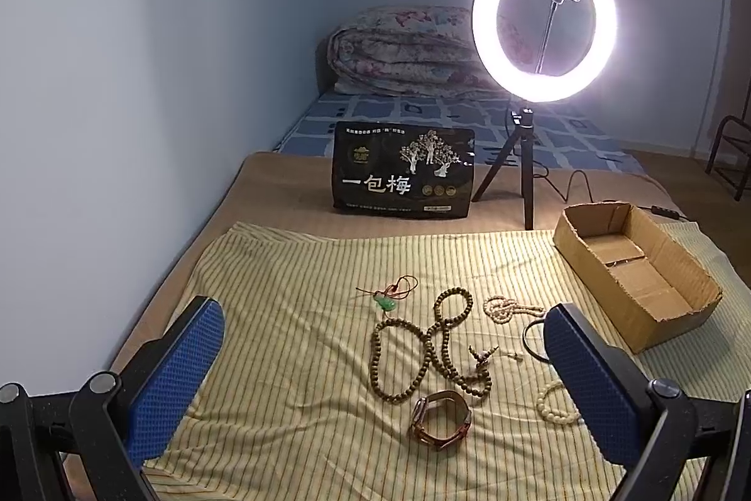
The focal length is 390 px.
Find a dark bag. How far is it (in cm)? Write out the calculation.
Position in the image: (390, 168)
Edge pixels: (333, 165), (472, 174)
Size in pixels = √((472 - 333)² + (174 - 165)²) = 139 px
Real size ≈ 23.6 cm
Distance = focal length · real size / size in pixels = 390 · 23.6 / 139 = 66.2 cm
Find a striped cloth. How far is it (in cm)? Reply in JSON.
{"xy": [285, 461], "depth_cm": 28.8}
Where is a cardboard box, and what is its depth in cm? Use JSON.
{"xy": [648, 285], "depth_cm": 48.1}
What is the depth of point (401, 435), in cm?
32.1
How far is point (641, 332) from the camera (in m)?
0.368
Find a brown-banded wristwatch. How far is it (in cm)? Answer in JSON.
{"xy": [449, 395], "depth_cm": 35.0}
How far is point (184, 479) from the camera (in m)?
0.252
